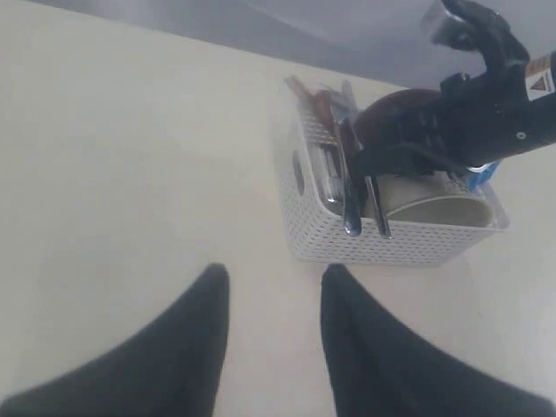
> From the camera's point of view, is the spot at 470,32 or the spot at 489,208 farther away?
(A) the spot at 470,32
(B) the spot at 489,208
B
> From the camera's point of view, is the spot at 157,328 or the spot at 498,276 farther away?
(A) the spot at 157,328
(B) the spot at 498,276
B
> From the camera's point of view, is the spot at 438,76 or the spot at 534,300 farther away?
(A) the spot at 438,76
(B) the spot at 534,300
A
